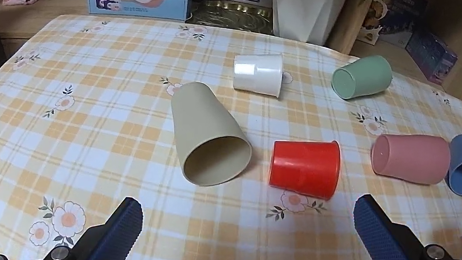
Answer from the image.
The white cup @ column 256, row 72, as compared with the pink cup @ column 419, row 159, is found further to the left in the image.
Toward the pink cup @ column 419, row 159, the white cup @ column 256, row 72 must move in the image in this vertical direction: down.
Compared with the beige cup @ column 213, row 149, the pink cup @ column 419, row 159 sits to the right in the photo.
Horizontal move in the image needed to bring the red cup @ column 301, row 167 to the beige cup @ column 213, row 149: left.
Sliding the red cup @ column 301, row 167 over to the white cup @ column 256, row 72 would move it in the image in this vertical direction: up.
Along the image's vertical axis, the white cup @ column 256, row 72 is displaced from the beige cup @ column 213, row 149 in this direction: up.
